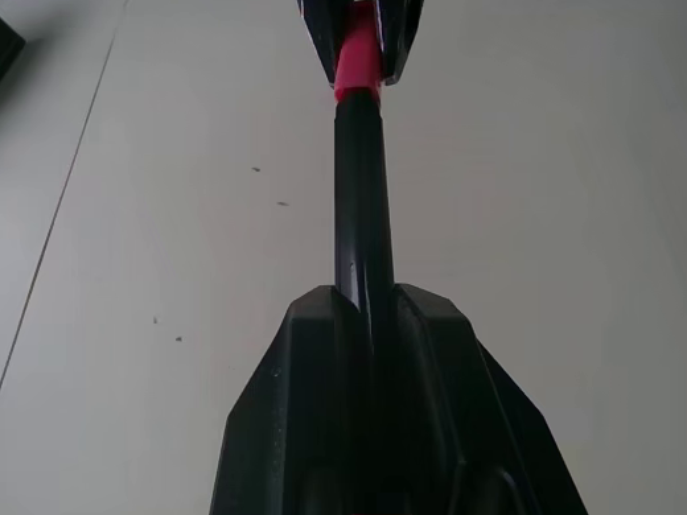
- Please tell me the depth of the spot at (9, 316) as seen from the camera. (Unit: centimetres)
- Approximately 26.5 cm
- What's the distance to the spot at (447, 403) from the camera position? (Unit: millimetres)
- Approximately 63 mm
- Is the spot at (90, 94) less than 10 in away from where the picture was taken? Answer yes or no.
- No
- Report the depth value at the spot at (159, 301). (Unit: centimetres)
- Approximately 23.2 cm
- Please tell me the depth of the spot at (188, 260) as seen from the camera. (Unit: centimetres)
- Approximately 23.8 cm
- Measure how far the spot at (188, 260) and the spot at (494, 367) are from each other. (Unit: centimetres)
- Approximately 19.1 cm
